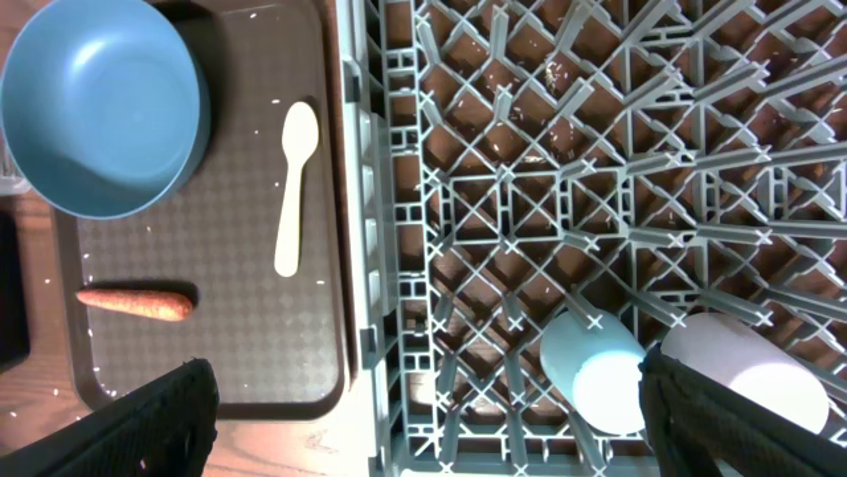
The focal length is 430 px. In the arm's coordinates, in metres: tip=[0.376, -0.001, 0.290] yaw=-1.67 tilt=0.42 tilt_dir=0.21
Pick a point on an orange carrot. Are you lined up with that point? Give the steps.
Orange carrot: at (160, 305)
Going straight down, the gripper lands at: (465, 266)
Error right in the picture ≈ -0.290 m
Error up in the picture ≈ -0.044 m
Picture right, in the arm's axes = (cos(yaw), sin(yaw)) = (cos(-1.67), sin(-1.67)) = (-0.099, -0.995)
Picture up, in the arm's axes = (-sin(yaw), cos(yaw)) = (0.995, -0.099)
Move = error right * picture right + error up * picture up = -0.290 * (-0.099, -0.995) + (-0.044) * (0.995, -0.099) = (-0.015, 0.293) m
New position = tip + move = (0.376, -0.001) + (-0.015, 0.293) = (0.361, 0.292) m
Length of the move = sqrt((-0.015)^2 + 0.293^2) = 0.293 m
Lined up (within 0.02 m)? 0.293 >= 0.02, so no
